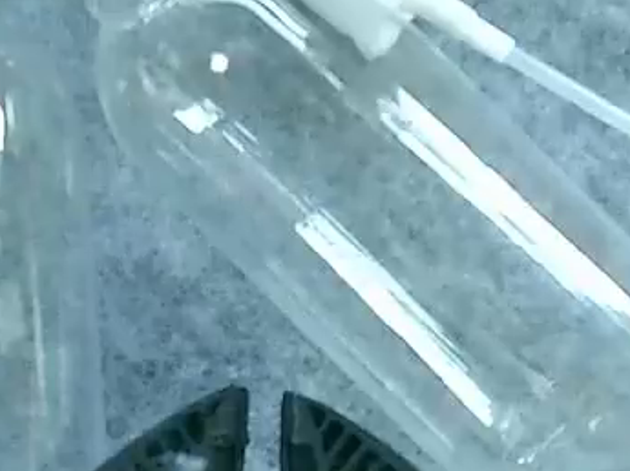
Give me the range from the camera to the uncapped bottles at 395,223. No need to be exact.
14 cm
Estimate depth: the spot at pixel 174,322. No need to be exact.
13 cm
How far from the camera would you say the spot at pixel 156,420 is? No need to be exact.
13 cm
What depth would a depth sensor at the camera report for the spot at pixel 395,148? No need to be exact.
14 cm
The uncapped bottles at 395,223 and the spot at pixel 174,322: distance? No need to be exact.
4 cm
